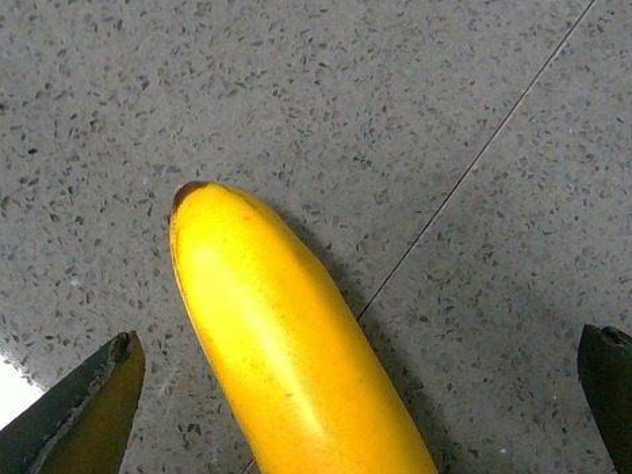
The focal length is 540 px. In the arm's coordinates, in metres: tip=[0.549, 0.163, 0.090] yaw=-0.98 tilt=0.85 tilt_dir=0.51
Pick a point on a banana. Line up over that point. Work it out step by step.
Banana: at (294, 377)
Spot straight below the gripper: (327, 352)
Offset right in the picture ≈ -0.008 m
Offset up in the picture ≈ -0.006 m
Picture right, in the arm's axes = (cos(yaw), sin(yaw)) = (cos(-0.98), sin(-0.98)) = (0.557, -0.830)
Picture up, in the arm's axes = (-sin(yaw), cos(yaw)) = (0.830, 0.557)
Move = offset right · picture right + offset up · picture up = -0.008 · (0.557, -0.830) + (-0.006) · (0.830, 0.557) = (-0.009, 0.003) m
New position = tip + move = (0.549, 0.163) + (-0.009, 0.003) = (0.540, 0.166) m
Distance to move = √((-0.009)² + 0.003²) = 0.009 m
Already lined up (within 0.02 m)? 0.009 < 0.02, so yes
